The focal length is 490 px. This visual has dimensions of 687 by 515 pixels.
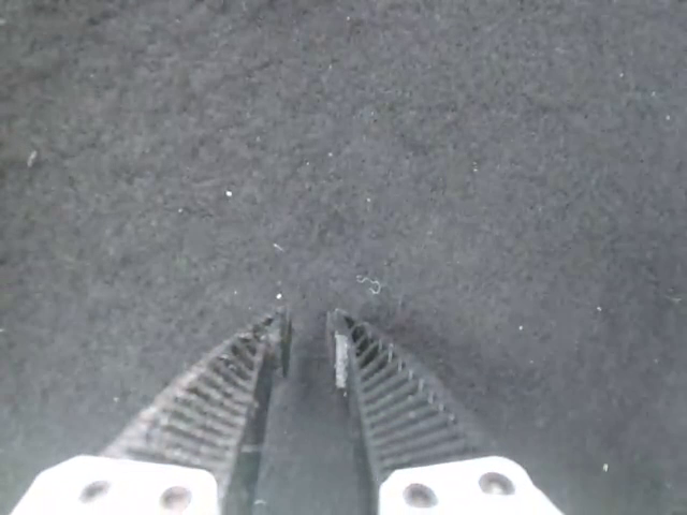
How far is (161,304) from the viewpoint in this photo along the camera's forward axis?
0.431 feet

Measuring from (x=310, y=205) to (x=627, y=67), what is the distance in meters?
0.106

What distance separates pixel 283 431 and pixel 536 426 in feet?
0.233

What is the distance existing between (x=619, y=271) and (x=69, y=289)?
15.5cm

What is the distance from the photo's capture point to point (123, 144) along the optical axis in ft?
0.441

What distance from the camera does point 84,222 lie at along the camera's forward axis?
132 mm

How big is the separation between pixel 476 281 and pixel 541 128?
50 millimetres

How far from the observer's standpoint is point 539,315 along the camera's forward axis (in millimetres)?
142

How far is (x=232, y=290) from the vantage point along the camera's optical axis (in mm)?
133

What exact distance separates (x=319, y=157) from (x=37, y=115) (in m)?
0.078

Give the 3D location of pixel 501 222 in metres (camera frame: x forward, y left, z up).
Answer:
(0.144, -0.049, 0.009)

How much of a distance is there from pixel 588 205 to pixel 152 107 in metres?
0.129

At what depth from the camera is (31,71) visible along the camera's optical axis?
135 mm

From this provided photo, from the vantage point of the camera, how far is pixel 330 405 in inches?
5.28

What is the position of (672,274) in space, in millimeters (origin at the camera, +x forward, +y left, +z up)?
(145, -100, -7)

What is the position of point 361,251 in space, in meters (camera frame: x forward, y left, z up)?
(0.141, -0.007, 0.000)

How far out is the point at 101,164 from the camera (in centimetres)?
13.3

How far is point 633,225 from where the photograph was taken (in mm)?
145
